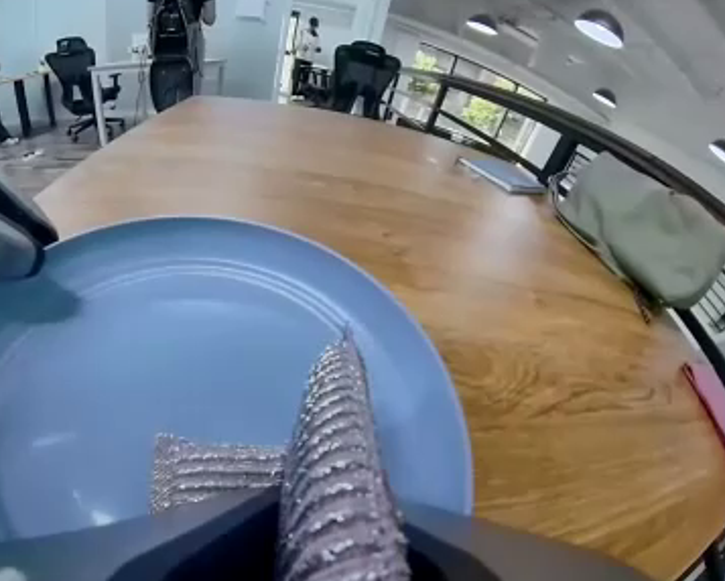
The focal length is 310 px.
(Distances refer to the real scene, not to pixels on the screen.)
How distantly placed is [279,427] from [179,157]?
37.5 centimetres

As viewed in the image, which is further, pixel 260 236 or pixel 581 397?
pixel 581 397

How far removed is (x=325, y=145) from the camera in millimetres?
508

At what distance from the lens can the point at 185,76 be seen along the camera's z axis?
1.75 meters

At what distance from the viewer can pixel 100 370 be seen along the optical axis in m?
0.12

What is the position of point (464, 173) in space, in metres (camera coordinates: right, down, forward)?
(0.207, -0.237, 0.615)

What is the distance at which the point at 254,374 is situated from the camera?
0.474 feet

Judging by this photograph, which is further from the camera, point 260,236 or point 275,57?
point 275,57

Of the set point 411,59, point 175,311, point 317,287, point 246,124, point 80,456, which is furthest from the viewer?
point 411,59

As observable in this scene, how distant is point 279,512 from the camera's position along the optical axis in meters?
0.08

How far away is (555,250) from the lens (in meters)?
0.45

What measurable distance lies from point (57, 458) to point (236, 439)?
8.3 centimetres

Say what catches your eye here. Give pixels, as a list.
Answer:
- scrubber [319,500]

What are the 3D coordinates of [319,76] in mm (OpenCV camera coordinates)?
(-428, -2604, 3389)

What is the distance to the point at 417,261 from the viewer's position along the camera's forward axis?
0.28 m

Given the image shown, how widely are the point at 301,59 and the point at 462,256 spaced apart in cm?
425.6

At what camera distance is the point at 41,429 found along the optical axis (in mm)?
83

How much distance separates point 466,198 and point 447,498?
463 millimetres
